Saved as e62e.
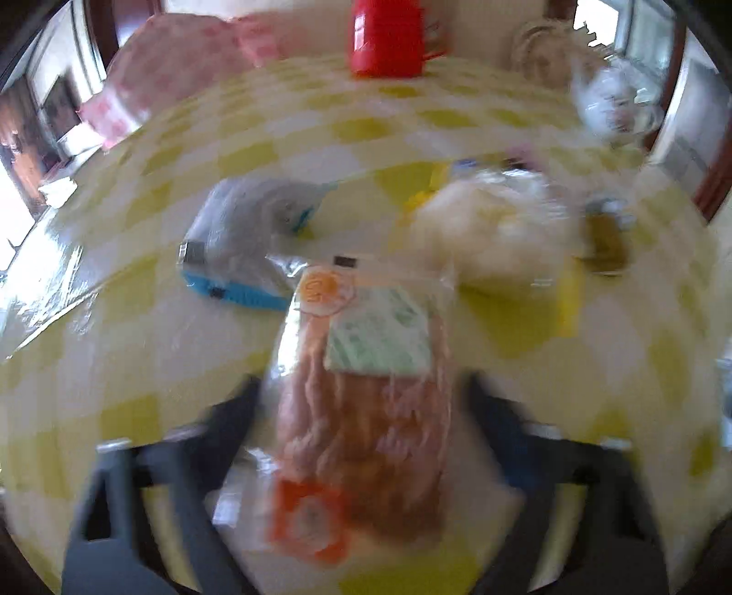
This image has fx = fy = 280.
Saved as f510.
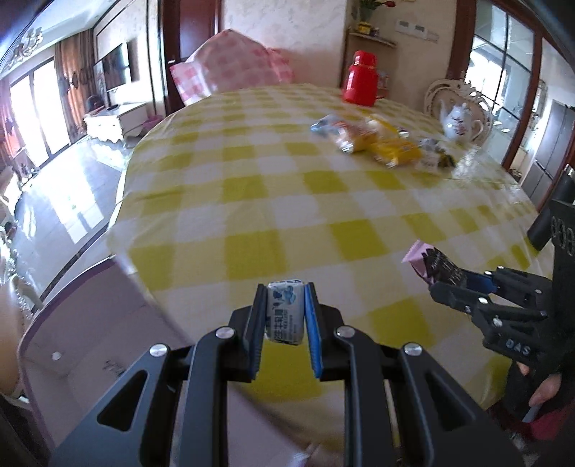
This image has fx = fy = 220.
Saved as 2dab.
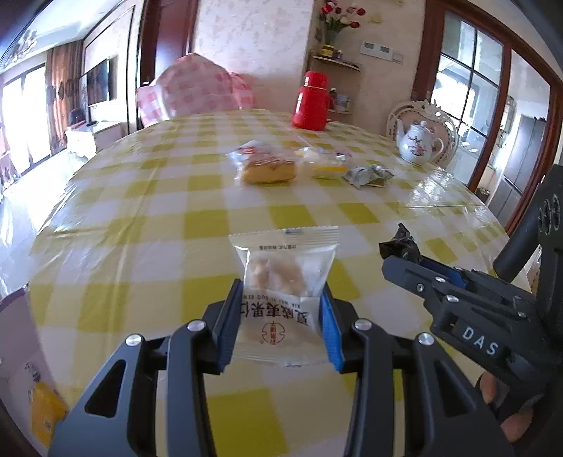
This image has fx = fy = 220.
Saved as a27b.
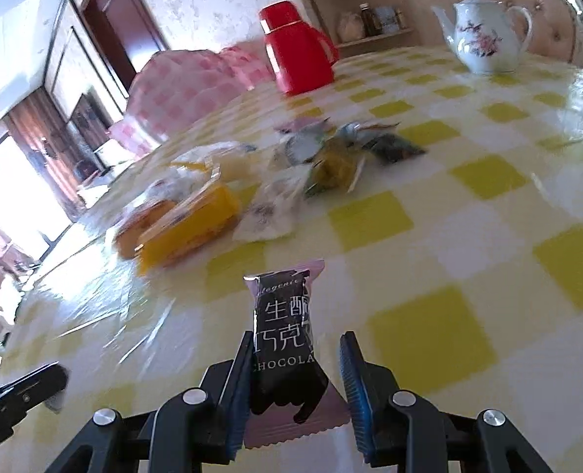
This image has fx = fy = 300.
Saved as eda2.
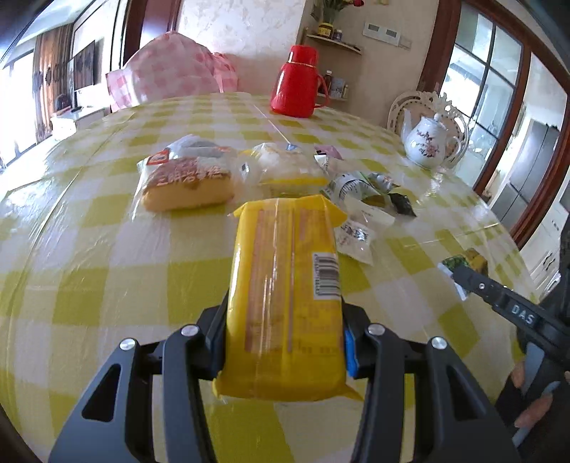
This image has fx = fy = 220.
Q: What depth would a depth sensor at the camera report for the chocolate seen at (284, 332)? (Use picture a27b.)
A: 10.4 centimeters
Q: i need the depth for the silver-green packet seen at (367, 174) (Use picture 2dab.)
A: 39.9 centimeters
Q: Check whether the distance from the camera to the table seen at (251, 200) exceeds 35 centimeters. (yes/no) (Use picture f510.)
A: No
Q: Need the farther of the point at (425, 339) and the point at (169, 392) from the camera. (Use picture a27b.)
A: The point at (169, 392)
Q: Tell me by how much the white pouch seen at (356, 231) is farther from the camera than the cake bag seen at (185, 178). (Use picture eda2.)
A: 4.0 centimeters
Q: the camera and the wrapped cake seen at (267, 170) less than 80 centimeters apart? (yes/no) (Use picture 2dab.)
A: Yes
